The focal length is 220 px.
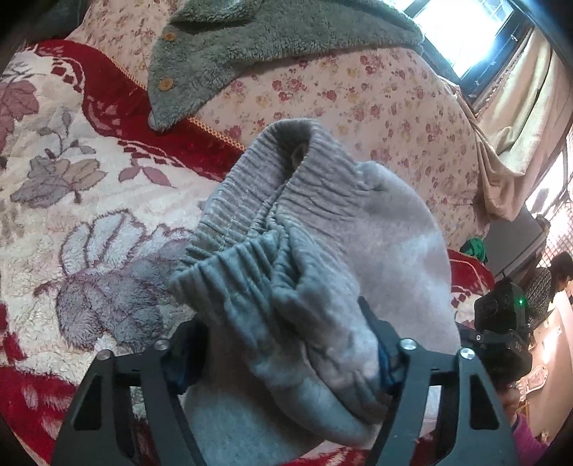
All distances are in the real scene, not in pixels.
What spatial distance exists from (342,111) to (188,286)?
460mm

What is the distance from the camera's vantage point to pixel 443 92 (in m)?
0.404

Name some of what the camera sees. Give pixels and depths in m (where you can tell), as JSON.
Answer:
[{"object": "blanket", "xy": [72, 200]}, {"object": "grey fleece jacket", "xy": [222, 47]}, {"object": "green LED", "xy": [521, 302]}, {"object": "pink floral quilt", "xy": [358, 89], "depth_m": 0.380}]

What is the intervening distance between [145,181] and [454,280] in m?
0.766

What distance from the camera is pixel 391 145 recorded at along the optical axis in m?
0.448

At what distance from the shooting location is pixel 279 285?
7.5 centimetres

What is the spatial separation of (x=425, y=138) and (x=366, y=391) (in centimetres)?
62.9

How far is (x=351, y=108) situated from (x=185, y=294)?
1.568 ft

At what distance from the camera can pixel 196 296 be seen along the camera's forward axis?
0.075 meters

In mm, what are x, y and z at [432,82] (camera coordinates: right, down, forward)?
(409, -439, 388)

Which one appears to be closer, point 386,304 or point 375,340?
point 375,340

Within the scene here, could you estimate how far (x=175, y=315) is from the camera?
13.2 cm

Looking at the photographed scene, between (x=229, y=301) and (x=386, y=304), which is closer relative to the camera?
(x=229, y=301)

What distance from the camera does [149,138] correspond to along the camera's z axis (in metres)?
0.288

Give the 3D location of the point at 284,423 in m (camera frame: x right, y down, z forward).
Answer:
(0.000, 0.073, 0.065)

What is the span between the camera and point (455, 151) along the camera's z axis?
486 millimetres

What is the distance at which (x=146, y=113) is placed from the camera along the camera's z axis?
279 mm

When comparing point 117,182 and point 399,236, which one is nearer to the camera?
point 399,236
